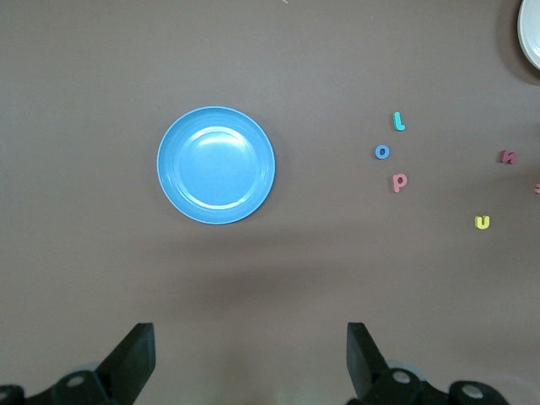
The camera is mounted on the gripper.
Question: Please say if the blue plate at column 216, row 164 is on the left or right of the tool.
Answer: Left.

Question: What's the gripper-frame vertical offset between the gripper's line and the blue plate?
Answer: Up by 9.9 cm.

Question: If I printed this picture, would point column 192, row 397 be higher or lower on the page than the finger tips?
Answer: Lower.

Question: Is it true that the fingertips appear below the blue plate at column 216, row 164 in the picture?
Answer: Yes.

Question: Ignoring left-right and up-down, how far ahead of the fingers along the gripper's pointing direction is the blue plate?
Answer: About 41.1 cm.

